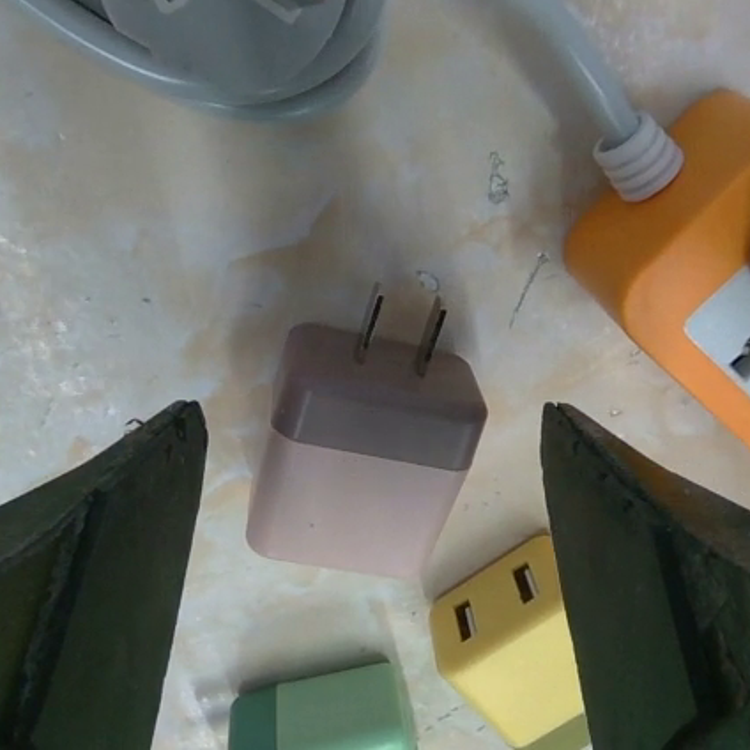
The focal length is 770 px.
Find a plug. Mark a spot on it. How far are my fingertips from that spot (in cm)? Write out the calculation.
Where the fingertips would meet: at (371, 425), depth ≈ 14.9 cm
Plug: at (377, 421), depth ≈ 14.6 cm
Ahead = object depth − fingertip depth = 14.6 − 14.9 = -0.3 cm
Right of the fingertips ≈ 0.1 cm
Down from the fingertips ≈ -0.1 cm
Distance = √(ahead² + right² + down²) = √((-0.3)² + 0.1² + (-0.1)²) = 0.3 cm
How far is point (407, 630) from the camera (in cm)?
20.5
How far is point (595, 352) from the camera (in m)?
0.174
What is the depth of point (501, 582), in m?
0.188
